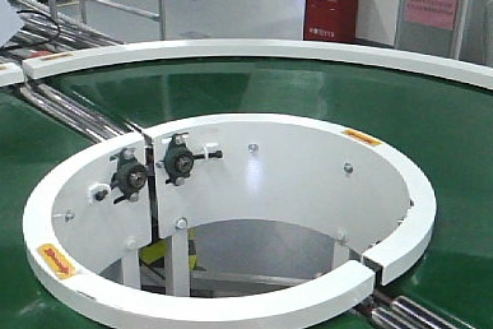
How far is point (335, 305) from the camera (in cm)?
75.9
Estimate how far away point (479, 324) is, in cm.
77.9
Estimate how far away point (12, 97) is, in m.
1.540
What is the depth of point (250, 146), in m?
1.264
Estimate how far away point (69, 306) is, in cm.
78.6
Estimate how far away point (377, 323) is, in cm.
79.2
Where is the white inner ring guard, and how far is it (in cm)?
(352, 188), 118.9 cm
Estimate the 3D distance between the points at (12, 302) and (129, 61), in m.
0.962
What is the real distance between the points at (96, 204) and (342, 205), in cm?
46.8
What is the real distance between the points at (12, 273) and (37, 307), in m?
0.094
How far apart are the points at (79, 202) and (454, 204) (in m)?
0.625
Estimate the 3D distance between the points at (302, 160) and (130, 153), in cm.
34.1
